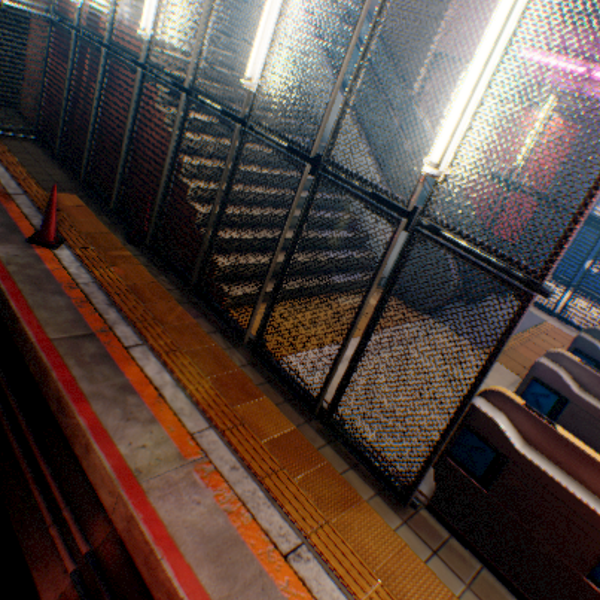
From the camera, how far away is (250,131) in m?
5.59

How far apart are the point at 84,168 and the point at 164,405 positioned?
5.79 meters

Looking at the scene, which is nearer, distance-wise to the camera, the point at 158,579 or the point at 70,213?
the point at 158,579

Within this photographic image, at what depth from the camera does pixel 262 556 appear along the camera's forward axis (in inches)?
151

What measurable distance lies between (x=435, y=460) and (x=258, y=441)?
173 cm

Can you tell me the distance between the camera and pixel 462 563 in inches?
174

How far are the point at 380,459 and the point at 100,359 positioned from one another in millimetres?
3145

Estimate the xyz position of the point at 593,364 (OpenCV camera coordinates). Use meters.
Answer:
(4.40, 0.93, 7.21)

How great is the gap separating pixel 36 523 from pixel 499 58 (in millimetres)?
5607

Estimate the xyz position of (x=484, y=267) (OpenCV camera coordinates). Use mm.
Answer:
(1488, -278, 3827)

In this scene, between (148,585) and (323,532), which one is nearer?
(148,585)

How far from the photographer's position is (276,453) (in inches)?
187

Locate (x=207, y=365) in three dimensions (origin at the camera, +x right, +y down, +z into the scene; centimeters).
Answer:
(-107, 73, 555)

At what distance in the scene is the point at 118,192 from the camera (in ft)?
25.6

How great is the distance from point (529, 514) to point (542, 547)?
0.87 feet

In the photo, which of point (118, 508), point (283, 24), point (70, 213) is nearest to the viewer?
point (118, 508)

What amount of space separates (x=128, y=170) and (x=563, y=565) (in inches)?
310

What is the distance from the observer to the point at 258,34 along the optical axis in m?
5.10

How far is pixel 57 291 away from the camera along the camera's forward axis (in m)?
5.80

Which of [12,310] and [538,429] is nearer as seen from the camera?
[538,429]

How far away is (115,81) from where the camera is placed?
8132 millimetres

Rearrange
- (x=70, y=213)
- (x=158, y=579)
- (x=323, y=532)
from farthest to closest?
1. (x=70, y=213)
2. (x=323, y=532)
3. (x=158, y=579)

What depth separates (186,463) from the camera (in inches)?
170
